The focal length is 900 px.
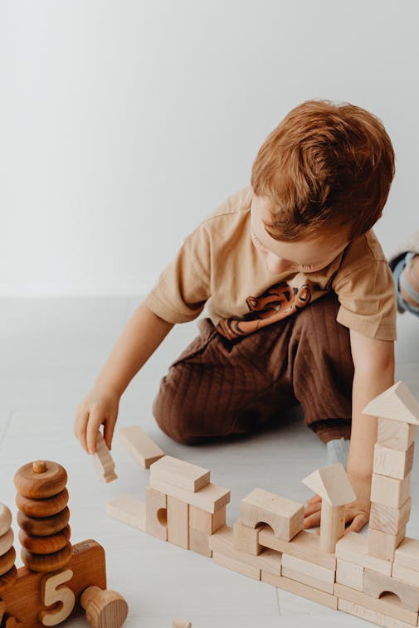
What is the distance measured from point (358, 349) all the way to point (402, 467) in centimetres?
26

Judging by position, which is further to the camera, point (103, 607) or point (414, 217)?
point (414, 217)

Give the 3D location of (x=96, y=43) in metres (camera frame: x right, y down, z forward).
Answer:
(-0.19, -0.45, 1.48)

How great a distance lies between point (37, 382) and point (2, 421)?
119 mm

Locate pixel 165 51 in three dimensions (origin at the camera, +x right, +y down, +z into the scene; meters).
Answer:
(-0.07, -0.44, 1.48)

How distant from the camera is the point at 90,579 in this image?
0.80m

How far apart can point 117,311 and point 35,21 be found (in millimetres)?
496

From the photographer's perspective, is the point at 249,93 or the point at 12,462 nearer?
the point at 12,462

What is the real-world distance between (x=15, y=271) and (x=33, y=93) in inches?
12.5

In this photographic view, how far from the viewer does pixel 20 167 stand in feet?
5.08

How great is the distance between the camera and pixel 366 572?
78 cm

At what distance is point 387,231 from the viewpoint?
162 cm

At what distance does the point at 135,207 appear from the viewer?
1580mm

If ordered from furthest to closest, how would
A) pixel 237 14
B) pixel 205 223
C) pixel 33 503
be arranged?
1. pixel 237 14
2. pixel 205 223
3. pixel 33 503

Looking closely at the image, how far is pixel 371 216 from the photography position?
2.76 feet

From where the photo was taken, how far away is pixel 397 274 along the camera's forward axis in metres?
1.31

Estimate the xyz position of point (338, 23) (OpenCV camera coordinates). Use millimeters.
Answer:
(215, -482, 1476)

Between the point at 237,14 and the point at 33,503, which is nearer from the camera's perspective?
the point at 33,503

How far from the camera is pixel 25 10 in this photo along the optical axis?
1.46 meters

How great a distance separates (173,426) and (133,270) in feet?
1.90

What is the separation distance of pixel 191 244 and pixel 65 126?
624 mm

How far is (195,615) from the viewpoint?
2.65 feet

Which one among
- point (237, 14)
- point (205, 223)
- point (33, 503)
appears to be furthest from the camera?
point (237, 14)
